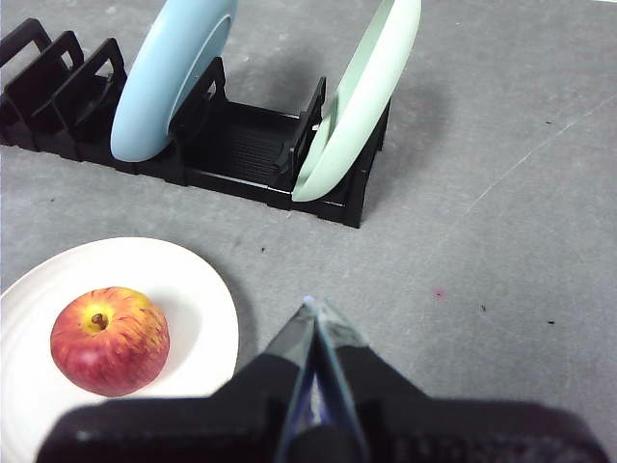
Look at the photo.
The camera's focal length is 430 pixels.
If air were blown at the plate at (174,277) from the photo's middle outward, which way would the plate at (174,277) be pushed, left or right?
left
Moving sideways, through which edge could the apple leave the frame only after the longer trip: left or right?
right
